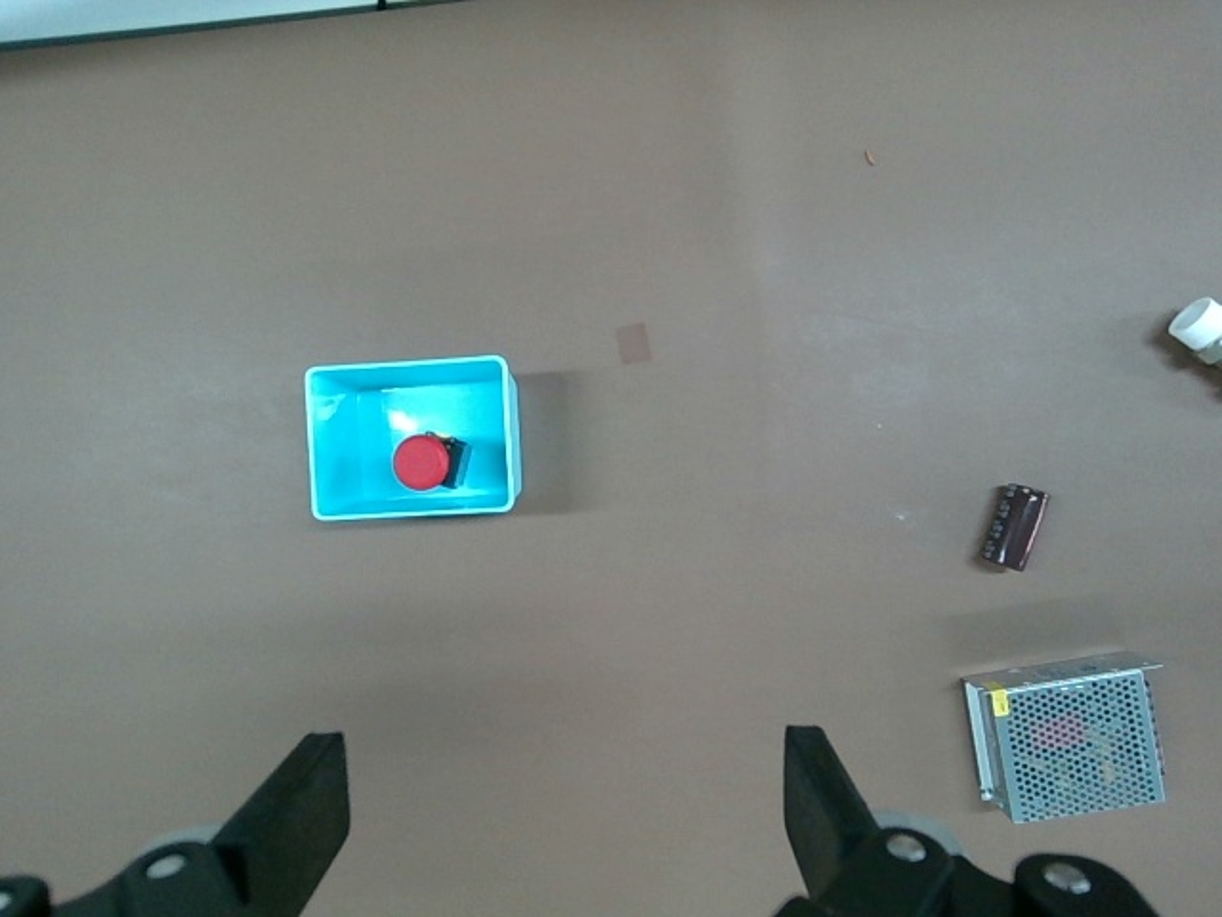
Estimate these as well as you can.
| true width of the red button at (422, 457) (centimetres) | 3.8 |
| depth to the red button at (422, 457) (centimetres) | 49.8 |
